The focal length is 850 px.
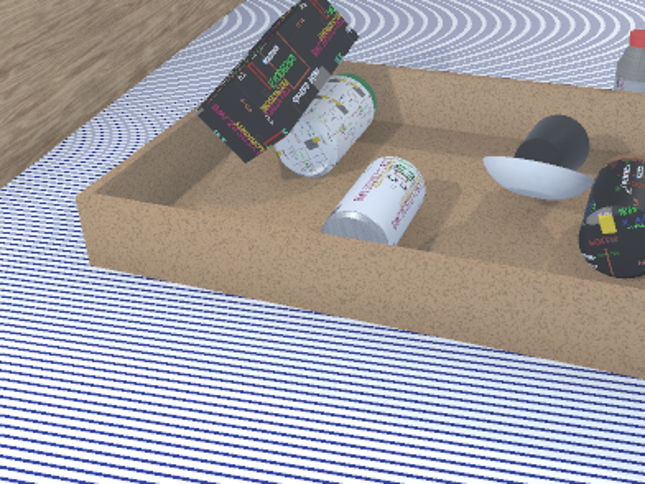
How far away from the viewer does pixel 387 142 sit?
1.015 m

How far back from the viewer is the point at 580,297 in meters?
0.631

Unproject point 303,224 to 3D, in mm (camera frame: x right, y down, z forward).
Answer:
(-19, -18, 864)

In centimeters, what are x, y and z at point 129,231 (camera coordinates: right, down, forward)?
(-17.4, -1.0, 78.3)

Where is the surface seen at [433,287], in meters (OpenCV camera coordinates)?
(0.089, 0.036, 0.681)

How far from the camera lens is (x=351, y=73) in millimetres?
1050

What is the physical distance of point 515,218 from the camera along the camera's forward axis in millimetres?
852

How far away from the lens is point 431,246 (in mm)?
817

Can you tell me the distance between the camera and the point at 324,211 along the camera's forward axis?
2.899 ft

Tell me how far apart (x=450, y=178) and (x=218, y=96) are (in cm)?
27.3

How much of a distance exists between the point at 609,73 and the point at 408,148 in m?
0.383

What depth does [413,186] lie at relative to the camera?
32.13 inches

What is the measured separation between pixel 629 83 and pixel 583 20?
47.6 cm

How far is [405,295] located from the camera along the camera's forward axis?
0.696m

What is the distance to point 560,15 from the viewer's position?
1412 millimetres
